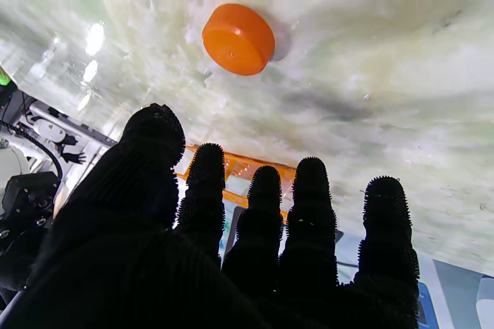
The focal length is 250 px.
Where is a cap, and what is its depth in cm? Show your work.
Pixel: (238, 39)
Endpoints: (208, 20), (270, 58)
Size in pixels = √((270 - 208)² + (58 - 20)²) = 73 px
Actual size ≈ 3.4 cm
Depth = focal length · actual size / size in pixels = 250 · 3.4 / 73 = 11.6 cm
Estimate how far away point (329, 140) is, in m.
0.193
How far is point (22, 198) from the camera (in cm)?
23.9
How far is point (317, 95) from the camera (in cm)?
14.9
